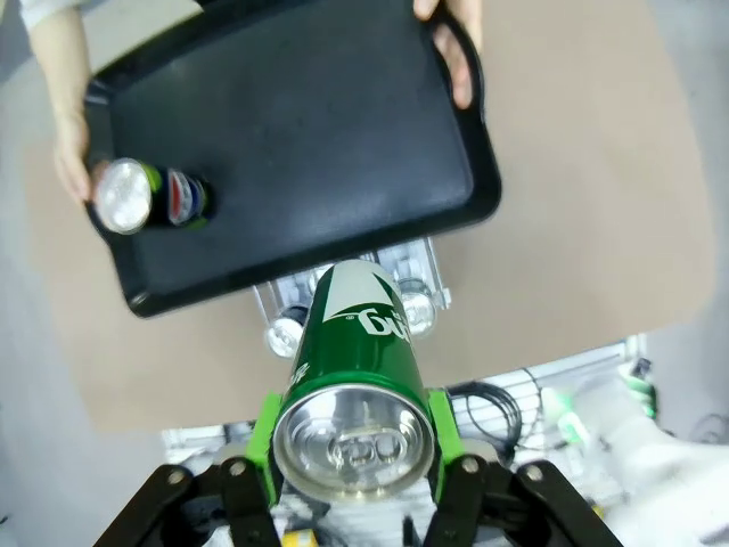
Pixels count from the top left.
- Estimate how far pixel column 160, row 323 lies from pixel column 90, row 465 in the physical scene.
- approximately 1979 mm
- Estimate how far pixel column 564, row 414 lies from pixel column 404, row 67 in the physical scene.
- approximately 667 mm
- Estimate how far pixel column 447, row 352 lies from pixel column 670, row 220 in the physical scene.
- approximately 407 mm
